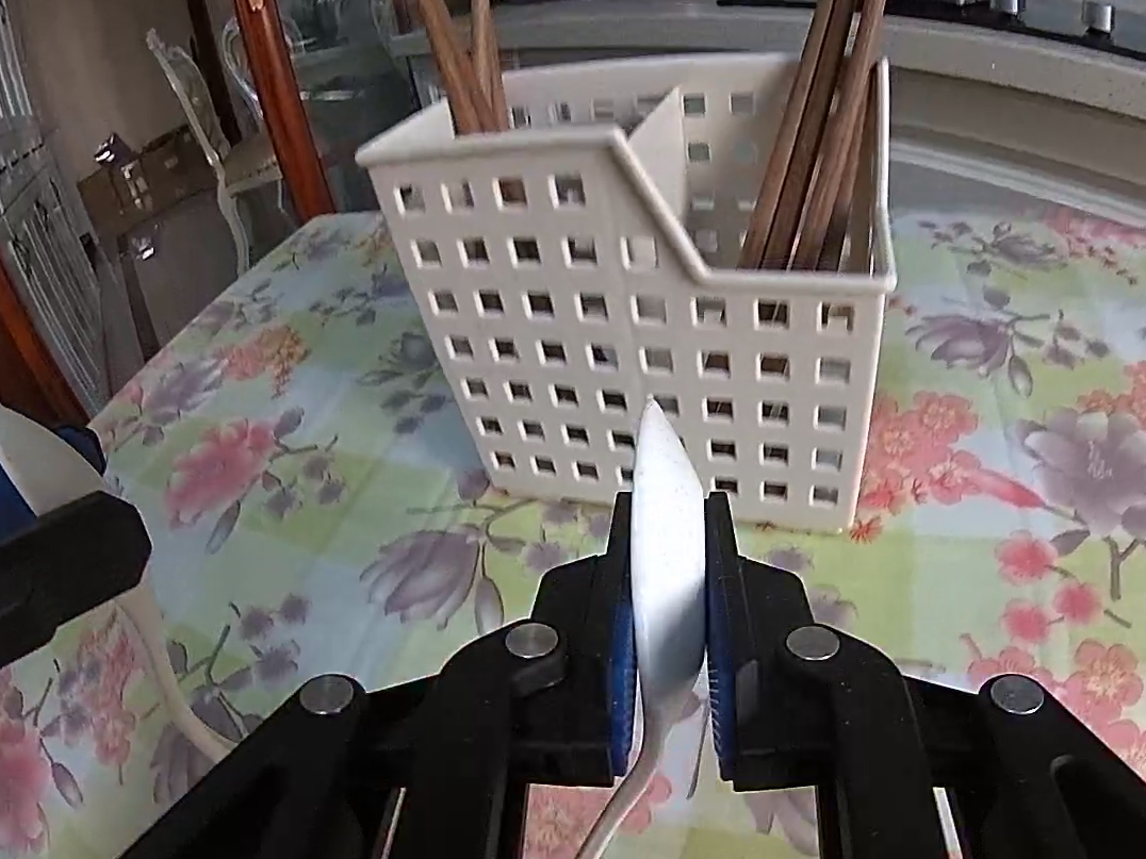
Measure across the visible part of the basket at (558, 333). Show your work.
True size ≈ 14.2 cm
Edges: (623, 60), (632, 464)
Size in pixels = √((632 - 623)² + (464 - 60)²) = 404 px
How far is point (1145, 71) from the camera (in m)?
0.408
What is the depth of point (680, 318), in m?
0.180
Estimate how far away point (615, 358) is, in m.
0.199
